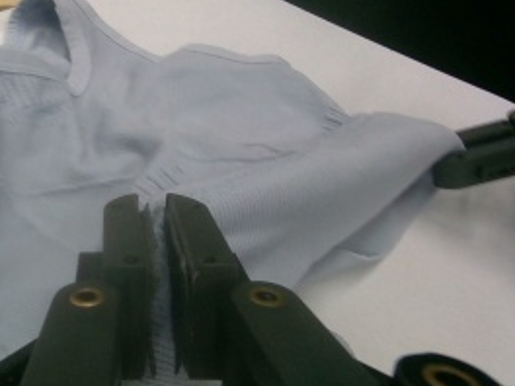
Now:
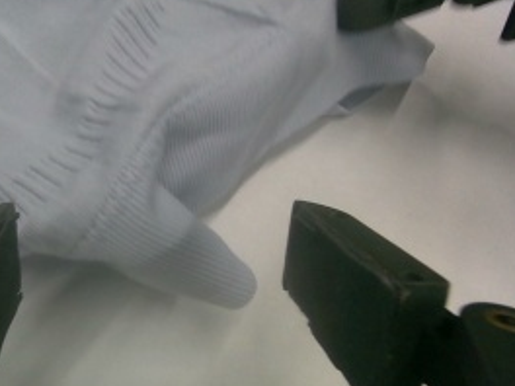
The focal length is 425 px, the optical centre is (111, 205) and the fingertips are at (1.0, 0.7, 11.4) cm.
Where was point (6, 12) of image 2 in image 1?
[50, 214]
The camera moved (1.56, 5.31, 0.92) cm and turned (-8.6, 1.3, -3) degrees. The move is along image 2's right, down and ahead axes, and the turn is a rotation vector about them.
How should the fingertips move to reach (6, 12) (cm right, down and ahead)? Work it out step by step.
Same point in image 1: (50, 214)
Lens distortion: small
Corrected for the turn = (50, 214) rotated by (8.6, -1.3, 3) degrees = (41, 146)
Disparity in y = 146 - 12 = 134 px
Pixels from centre = 146 - 205 = -59 px
Depth = (focal length * move down - pixels from centre * move ahead) / disparity = (425 * 5.31 - (-59) * 0.92) / 134 = (2256.75 - (-54.28)) / 134 = 2311.03 / 134 = 17.2 cm
Right of the camera = (x - centre x) * depth / focal length = (6 - 111) * 17.2 / 425 = -4.2 cm
Down from the camera = (y - centre y) * depth / focal length = (12 - 205) * 17.2 / 425 = -7.8 cm
From the fingertips = (right, down, depth) - fingertips = (-4.2, -7.8, 17.2) - (1.0, 0.7, 11.4) = (-5.2, -8.5, 5.8) cm
Between the fingers? no
